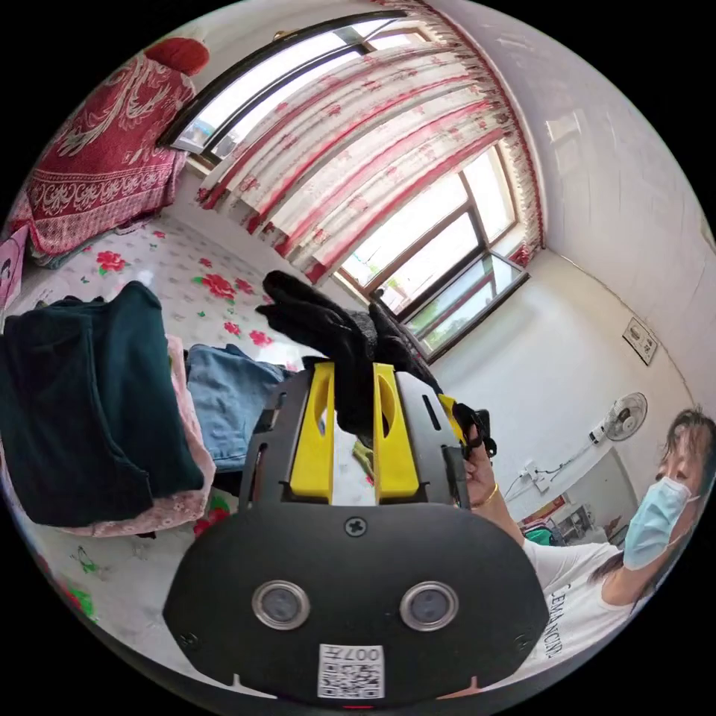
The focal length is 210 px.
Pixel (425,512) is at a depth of 0.05 m.
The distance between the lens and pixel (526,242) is 1.69 m.
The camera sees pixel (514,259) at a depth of 1.87 m.
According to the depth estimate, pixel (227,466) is 0.27 m from the camera.
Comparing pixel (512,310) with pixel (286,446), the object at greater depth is pixel (512,310).
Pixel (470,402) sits 1.96 m from the camera.
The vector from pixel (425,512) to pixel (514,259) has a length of 2.83 m.
